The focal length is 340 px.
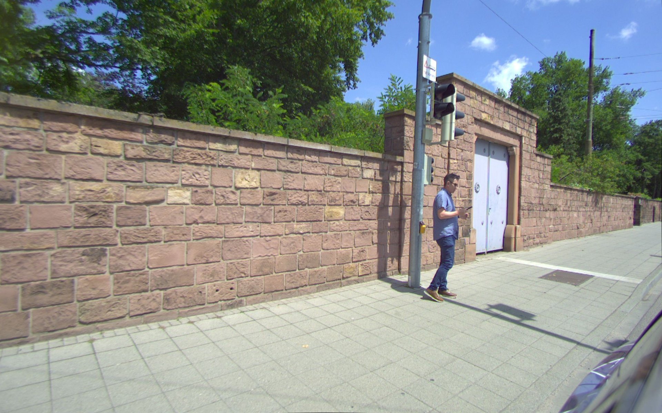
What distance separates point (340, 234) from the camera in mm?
5316

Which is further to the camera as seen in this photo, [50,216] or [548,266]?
[548,266]

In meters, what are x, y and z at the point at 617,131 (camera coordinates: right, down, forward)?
(34.41, -8.04, 40.48)

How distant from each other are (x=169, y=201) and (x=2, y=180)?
1.33m

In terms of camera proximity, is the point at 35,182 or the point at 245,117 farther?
the point at 245,117

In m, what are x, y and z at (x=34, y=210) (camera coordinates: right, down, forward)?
(-2.54, 0.07, 2.98)

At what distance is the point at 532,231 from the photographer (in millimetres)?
10117

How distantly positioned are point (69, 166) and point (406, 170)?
495 centimetres

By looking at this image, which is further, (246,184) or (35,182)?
(246,184)

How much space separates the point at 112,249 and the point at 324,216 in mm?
2723

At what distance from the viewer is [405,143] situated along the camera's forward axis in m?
6.24

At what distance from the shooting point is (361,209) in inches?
221

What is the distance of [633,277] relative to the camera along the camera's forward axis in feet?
21.8

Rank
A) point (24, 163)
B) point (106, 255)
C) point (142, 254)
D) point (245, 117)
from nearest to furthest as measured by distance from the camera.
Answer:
point (24, 163) → point (106, 255) → point (142, 254) → point (245, 117)

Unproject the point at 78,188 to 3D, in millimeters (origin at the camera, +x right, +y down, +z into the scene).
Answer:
(-2298, -127, 3174)

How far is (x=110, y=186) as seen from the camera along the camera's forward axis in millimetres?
3326

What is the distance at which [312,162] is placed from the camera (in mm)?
4924

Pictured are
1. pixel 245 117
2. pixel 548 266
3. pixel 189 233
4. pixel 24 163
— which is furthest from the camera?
pixel 548 266

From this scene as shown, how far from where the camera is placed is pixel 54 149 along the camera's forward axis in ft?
10.1

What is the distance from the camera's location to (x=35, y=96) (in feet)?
9.59

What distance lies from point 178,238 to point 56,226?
107cm

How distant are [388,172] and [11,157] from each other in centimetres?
486

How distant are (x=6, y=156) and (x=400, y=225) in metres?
5.34
